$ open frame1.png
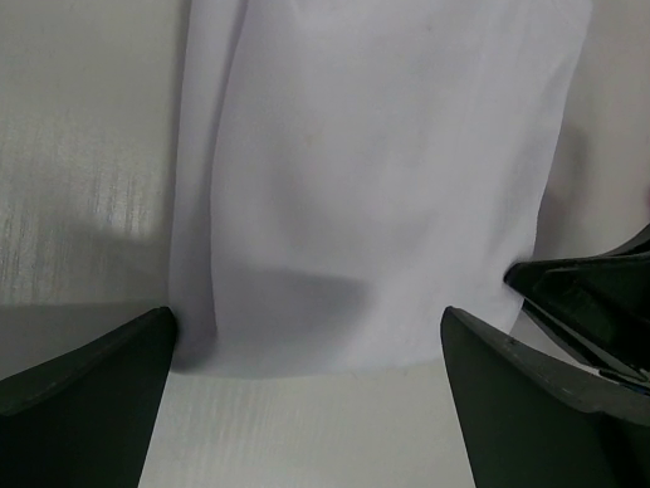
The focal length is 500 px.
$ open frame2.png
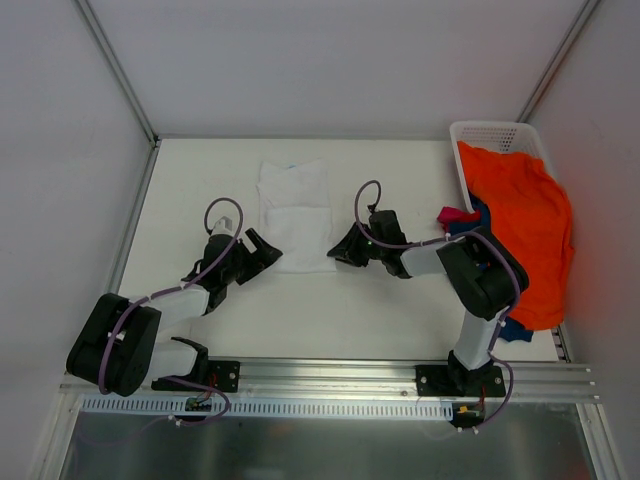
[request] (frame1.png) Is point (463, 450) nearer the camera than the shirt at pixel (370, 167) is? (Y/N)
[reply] N
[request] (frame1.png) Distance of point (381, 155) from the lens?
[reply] 19.6 cm
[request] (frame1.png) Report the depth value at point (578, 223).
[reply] 35.6 cm
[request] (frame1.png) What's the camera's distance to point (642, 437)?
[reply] 5.9 cm
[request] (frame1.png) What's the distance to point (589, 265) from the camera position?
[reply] 25.2 cm
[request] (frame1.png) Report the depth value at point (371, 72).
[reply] 18.9 cm
